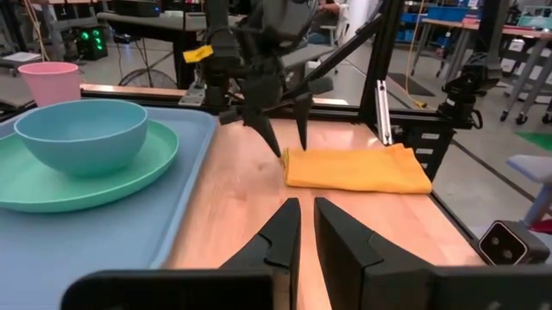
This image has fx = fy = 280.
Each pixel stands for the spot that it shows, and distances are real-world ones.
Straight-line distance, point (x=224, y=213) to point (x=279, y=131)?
0.305 m
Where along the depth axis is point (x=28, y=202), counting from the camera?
About 0.311 m.
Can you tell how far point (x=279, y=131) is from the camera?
Estimated at 0.650 m.
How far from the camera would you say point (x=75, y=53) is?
Maybe 4.026 m.
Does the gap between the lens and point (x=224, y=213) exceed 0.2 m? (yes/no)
Yes.
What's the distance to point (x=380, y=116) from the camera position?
0.687 m from the camera.
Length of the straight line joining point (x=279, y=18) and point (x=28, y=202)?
That's roughly 0.359 m.
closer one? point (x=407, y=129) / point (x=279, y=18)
Point (x=279, y=18), it seems.
